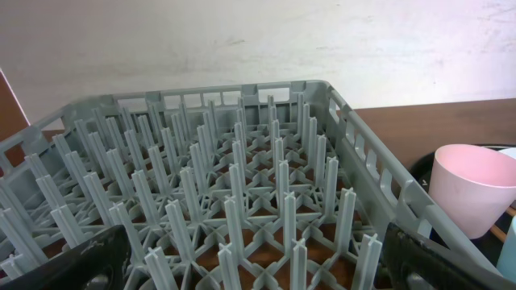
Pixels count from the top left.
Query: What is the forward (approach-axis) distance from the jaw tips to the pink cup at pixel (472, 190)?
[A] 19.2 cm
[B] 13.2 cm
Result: B
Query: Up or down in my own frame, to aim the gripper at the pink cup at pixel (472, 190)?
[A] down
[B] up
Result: A
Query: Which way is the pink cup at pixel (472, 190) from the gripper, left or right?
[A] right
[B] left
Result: A
